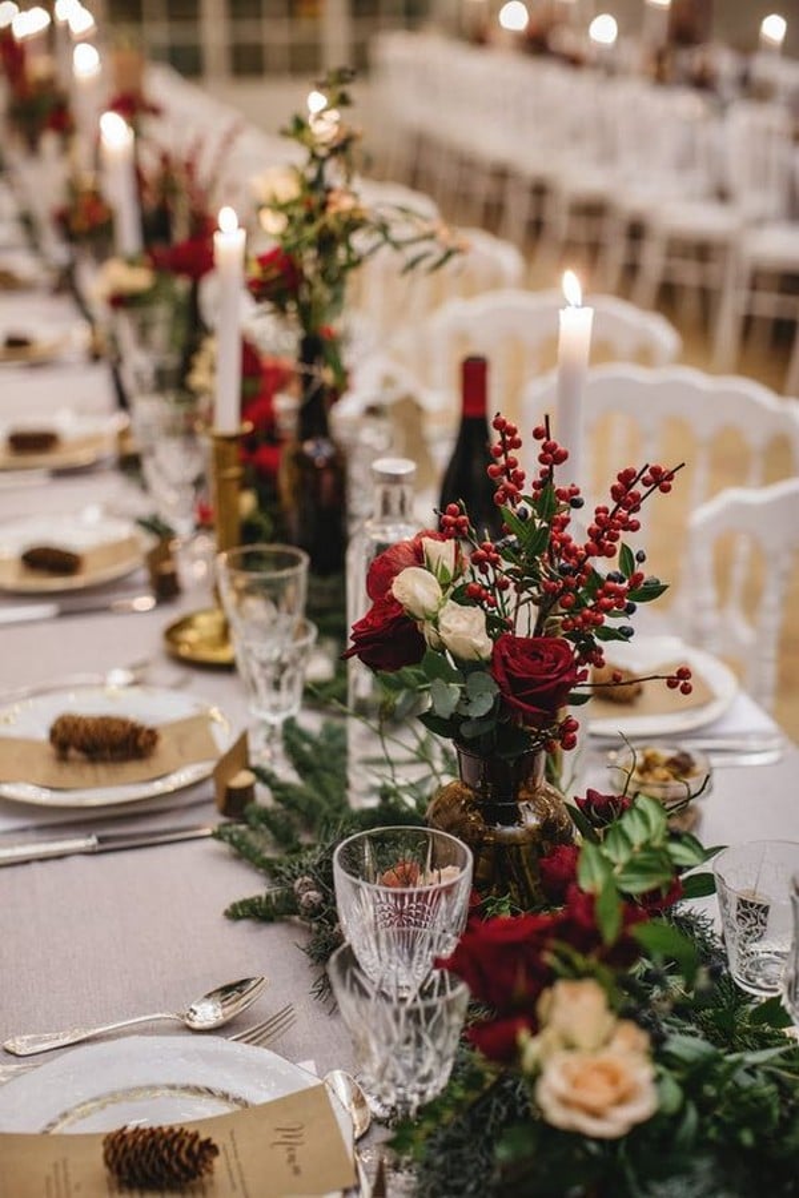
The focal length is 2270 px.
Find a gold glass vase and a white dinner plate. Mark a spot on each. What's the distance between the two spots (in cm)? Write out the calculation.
Gold glass vase: at (504, 820), depth ~ 152.0 cm
White dinner plate: at (650, 663), depth ~ 204.9 cm
Offset across the image ~ 18.1 cm
Depth offset = 204.9 - 152.0 = 52.9 cm
Distance = sqrt(offset across the image**2 + depth offset**2) = sqrt(18.1**2 + 52.9**2) = 55.9 cm
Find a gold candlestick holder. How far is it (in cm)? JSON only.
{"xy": [225, 501], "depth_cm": 208.6}
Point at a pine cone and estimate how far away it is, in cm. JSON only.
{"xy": [157, 1157], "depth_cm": 136.5}
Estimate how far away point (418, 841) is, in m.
1.48
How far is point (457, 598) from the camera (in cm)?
147.4
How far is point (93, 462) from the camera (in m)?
2.71
